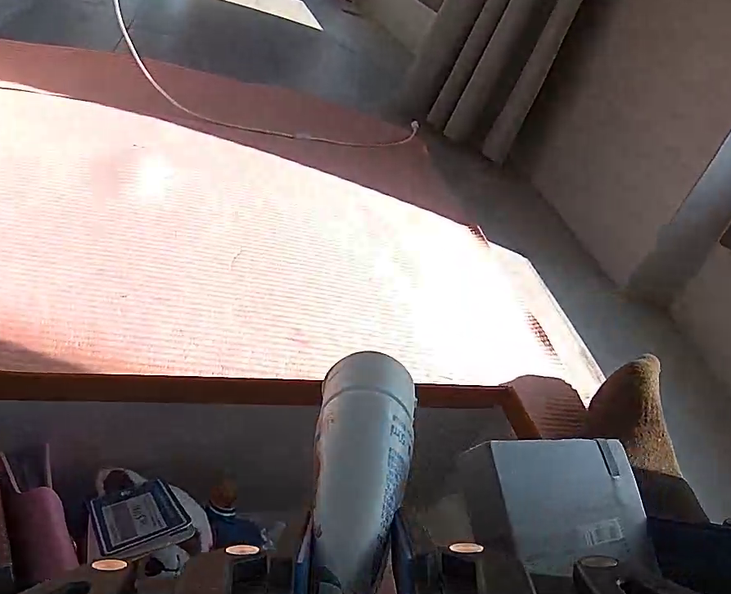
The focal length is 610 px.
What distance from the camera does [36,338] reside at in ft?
1.217

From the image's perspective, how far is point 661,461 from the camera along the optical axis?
17.29 inches

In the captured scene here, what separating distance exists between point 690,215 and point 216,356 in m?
0.689

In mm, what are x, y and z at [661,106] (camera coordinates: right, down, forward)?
(439, -301, 828)

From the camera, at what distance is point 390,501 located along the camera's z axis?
0.132 meters

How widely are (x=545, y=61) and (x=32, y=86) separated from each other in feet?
2.547

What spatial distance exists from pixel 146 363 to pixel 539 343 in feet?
1.311

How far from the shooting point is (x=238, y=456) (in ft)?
0.941

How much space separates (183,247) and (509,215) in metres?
0.526

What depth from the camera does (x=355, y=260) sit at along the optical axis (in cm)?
59.8

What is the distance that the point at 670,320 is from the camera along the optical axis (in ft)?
2.808

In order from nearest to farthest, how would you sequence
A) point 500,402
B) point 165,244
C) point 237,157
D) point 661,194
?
point 500,402
point 165,244
point 237,157
point 661,194

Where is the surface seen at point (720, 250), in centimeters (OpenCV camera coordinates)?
(52.8, -8.7, 81.7)

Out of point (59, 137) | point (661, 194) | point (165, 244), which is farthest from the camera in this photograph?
point (661, 194)

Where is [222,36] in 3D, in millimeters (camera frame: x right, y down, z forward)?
(-280, -527, 1138)

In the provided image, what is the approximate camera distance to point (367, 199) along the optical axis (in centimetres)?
71.4

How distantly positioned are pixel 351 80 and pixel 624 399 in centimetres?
86.4

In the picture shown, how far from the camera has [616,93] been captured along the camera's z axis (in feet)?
2.982

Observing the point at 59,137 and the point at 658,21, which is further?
the point at 658,21

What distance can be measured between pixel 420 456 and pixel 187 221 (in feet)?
1.056

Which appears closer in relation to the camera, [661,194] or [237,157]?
[237,157]

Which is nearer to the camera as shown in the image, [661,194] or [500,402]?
[500,402]

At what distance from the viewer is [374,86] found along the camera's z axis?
1170mm
